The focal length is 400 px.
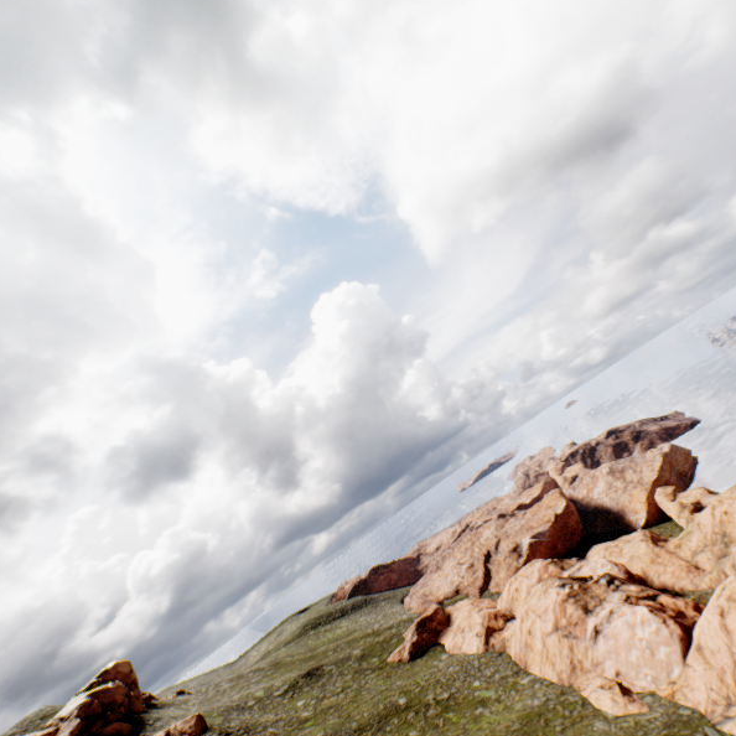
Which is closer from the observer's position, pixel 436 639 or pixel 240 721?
pixel 240 721

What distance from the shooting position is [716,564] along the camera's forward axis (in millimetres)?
39729

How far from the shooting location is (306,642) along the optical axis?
245 feet

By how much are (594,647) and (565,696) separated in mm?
4224

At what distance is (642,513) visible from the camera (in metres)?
71.0

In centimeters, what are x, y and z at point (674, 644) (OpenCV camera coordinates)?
(2058, 1860, 2675)

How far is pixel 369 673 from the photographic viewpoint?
4923 centimetres

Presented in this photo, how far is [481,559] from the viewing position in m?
74.9

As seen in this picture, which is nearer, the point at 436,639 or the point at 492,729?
the point at 492,729

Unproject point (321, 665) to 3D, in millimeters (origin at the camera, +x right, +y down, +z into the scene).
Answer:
(-6197, 40468, 54687)

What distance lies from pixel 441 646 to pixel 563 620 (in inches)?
935

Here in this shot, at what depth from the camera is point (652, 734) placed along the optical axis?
22.3 metres

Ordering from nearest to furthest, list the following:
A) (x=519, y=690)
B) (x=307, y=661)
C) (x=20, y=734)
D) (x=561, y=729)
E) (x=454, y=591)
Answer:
(x=561, y=729) < (x=519, y=690) < (x=20, y=734) < (x=307, y=661) < (x=454, y=591)

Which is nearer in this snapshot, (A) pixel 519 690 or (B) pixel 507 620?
(A) pixel 519 690

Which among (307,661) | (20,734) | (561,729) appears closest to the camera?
(561,729)

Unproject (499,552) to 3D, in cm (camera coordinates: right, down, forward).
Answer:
(2496, 3481, 7516)

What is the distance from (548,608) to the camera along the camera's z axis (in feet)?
118

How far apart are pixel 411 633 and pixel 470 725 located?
85.3ft

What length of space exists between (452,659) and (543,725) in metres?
19.7

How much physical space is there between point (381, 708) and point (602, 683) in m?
20.0

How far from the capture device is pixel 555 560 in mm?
50745

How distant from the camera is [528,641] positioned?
37.0 meters

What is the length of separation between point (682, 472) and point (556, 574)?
4846cm
